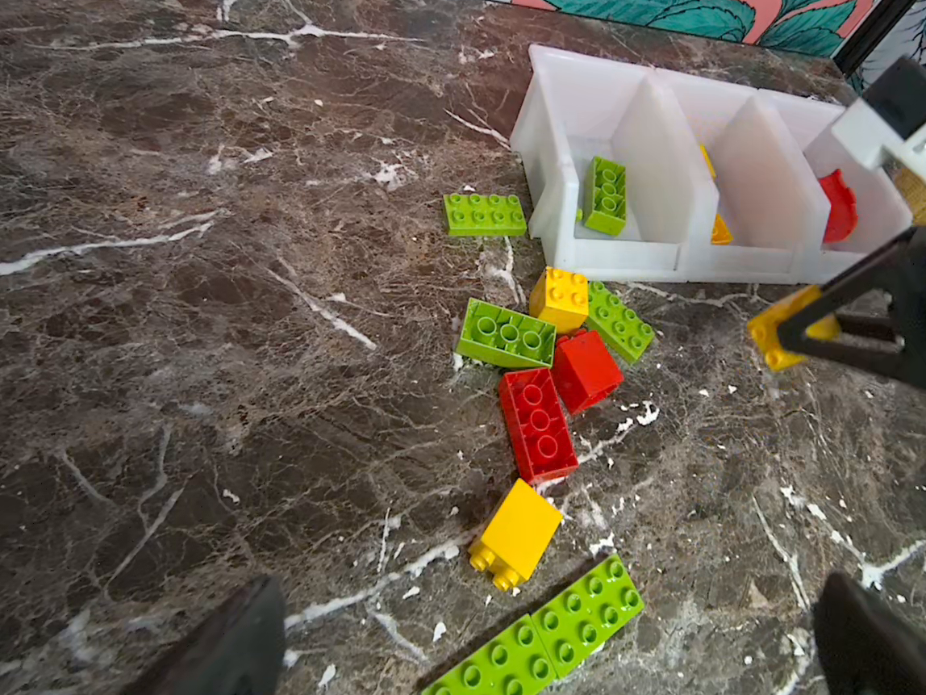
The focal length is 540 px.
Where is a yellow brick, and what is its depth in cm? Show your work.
Pixel: (556, 302)
Endpoints: (538, 283), (587, 315)
Size in pixels = √((587 - 538)² + (315 - 283)²) = 59 px
Physical size ≈ 4.0 cm
Depth = focal length · physical size / size in pixels = 540 · 4.0 / 59 = 36.6 cm
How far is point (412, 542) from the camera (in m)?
0.302
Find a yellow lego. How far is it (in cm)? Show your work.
Pixel: (508, 550)
Endpoints: (490, 521), (541, 555)
Size in pixels = √((541 - 490)² + (555 - 521)²) = 61 px
Physical size ≈ 3.2 cm
Depth = focal length · physical size / size in pixels = 540 · 3.2 / 61 = 28.3 cm
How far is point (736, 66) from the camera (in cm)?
72.1
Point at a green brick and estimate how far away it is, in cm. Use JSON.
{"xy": [503, 676], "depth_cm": 27.5}
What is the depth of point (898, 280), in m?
0.258
